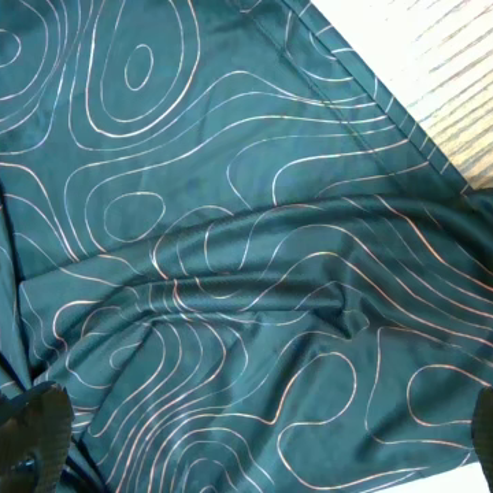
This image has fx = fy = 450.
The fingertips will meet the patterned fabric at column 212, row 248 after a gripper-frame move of 0.035 metres left, 0.040 metres down and 0.166 metres forward.
